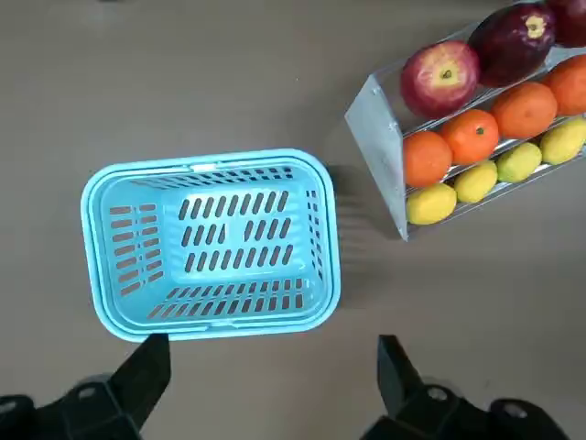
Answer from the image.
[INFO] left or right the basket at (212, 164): Left.
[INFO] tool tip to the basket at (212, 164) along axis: 11.9 inches.
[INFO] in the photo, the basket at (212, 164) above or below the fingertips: Above.
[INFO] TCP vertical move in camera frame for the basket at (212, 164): Up.
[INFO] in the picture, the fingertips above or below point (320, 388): Above.
